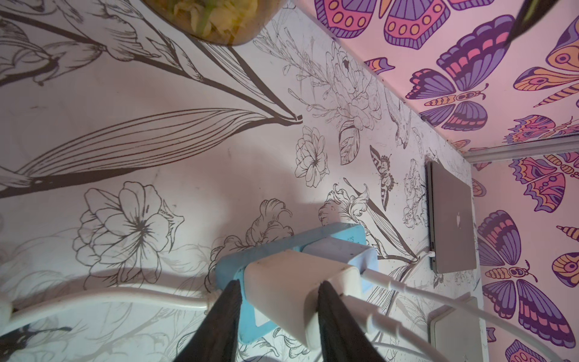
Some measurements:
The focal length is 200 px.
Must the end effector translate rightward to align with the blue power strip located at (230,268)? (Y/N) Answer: N.
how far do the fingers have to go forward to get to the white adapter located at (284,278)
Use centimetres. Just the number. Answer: 1.2
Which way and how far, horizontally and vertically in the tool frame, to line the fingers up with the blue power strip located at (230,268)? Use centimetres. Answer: left by 3.5 / down by 2.9
